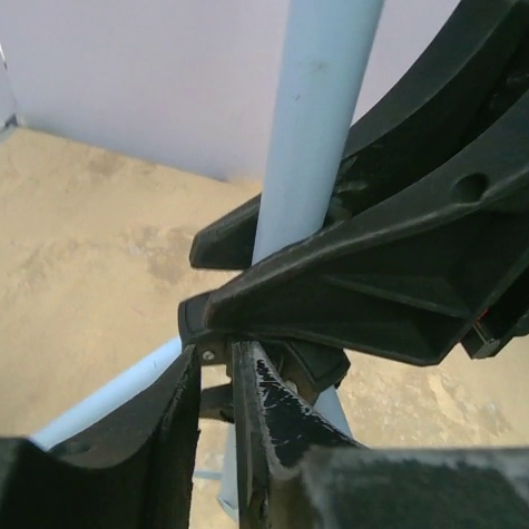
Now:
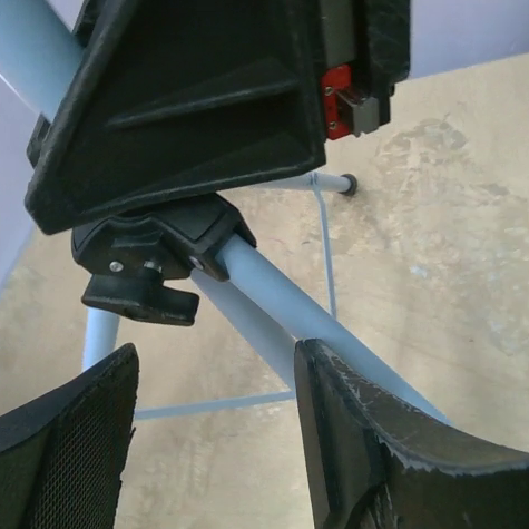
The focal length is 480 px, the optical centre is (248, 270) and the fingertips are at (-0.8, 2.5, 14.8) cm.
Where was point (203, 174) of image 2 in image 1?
[349, 332]
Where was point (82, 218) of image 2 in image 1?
[245, 328]
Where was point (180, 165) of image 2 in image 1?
[335, 318]
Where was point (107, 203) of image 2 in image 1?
[272, 325]
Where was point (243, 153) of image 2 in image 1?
[380, 326]
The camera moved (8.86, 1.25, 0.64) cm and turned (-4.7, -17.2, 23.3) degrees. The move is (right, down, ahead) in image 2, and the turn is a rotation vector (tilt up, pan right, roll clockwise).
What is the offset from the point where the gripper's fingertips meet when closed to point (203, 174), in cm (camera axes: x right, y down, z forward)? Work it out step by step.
In image 1: (349, 332)
Lens distortion: small
Without the rotation = (349, 332) rotated by (4.7, 17.2, -23.3) degrees = (521, 217)
Disparity in x = 521 - 203 = 318 px
Pixels from centre = 521 - 248 = 273 px
Depth = (focal length * move right - pixels from centre * move ahead) / disparity = (480 * 8.86 - 273 * 0.64) / 318 = (4252.8 - 174.72) / 318 = 4078.08 / 318 = 12.8 cm
Right of the camera = (x - centre x) * depth / focal length = (203 - 248) * 12.8 / 480 = -1.2 cm
Down from the camera = (y - centre y) * depth / focal length = (174 - 270) * 12.8 / 480 = -2.6 cm
From the fingertips = (right, down, depth) - fingertips = (-1.2, -2.6, 12.8) - (-0.8, 2.5, 14.8) = (-0.4, -5.1, -2.0) cm
Between the fingers? no
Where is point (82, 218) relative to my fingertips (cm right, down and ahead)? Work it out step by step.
In image 1: (245, 328)
Lens distortion: small
Without the rotation = (245, 328) rotated by (4.7, 17.2, -23.3) degrees = (405, 257)
Disparity in x = 405 - 82 = 323 px
Pixels from centre = 405 - 248 = 157 px
Depth = (focal length * move right - pixels from centre * move ahead) / disparity = (480 * 8.86 - 157 * 0.64) / 323 = (4252.8 - 100.48) / 323 = 4152.32 / 323 = 12.9 cm
Right of the camera = (x - centre x) * depth / focal length = (82 - 248) * 12.9 / 480 = -4.5 cm
Down from the camera = (y - centre y) * depth / focal length = (218 - 270) * 12.9 / 480 = -1.4 cm
From the fingertips = (right, down, depth) - fingertips = (-4.5, -1.4, 12.9) - (-0.8, 2.5, 14.8) = (-3.7, -3.9, -1.9) cm
Between the fingers? no
